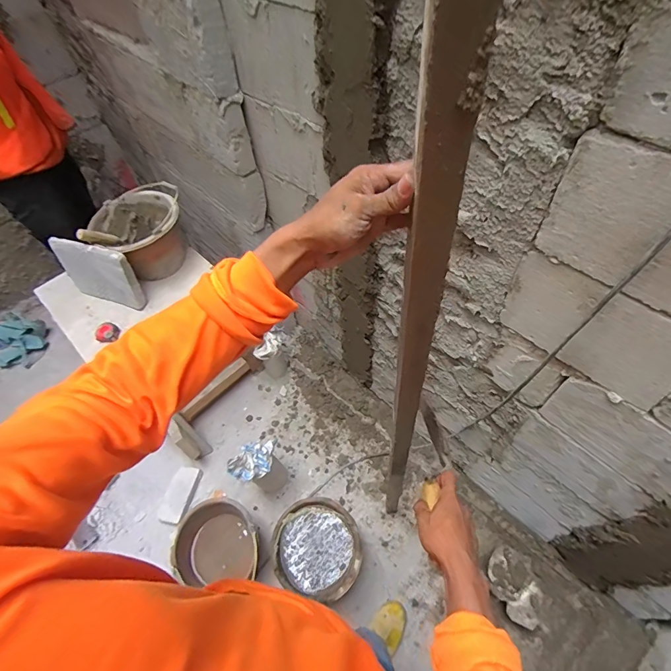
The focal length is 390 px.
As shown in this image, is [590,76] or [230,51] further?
[230,51]

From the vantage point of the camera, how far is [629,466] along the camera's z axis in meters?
0.787

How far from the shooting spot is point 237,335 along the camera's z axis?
0.387m

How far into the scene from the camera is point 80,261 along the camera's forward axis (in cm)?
119.1

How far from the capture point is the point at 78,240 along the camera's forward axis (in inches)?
44.31

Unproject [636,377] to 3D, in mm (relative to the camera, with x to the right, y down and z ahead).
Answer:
(496, 69, 643)

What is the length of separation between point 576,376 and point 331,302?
81.8 cm

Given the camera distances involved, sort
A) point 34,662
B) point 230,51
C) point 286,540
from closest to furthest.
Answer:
point 34,662 → point 230,51 → point 286,540

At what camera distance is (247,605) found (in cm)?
39.0

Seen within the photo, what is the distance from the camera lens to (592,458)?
0.855 meters

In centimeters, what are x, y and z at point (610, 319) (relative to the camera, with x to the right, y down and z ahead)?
(43.2, -2.5, 61.3)

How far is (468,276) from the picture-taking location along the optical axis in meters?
0.801

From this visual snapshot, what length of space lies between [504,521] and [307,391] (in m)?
0.874

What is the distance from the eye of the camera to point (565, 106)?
48.3 centimetres

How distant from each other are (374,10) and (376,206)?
432mm

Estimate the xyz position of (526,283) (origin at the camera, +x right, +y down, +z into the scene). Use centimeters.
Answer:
(34.2, -9.3, 69.9)

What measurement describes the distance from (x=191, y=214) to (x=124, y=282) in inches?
18.86

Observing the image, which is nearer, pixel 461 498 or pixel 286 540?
pixel 286 540

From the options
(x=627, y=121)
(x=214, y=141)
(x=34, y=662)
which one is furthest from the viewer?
(x=214, y=141)

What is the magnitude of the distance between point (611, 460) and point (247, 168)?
1136mm

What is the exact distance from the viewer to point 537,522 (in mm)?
1225

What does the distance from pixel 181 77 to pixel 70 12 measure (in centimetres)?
74.3

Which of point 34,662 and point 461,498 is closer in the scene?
point 34,662
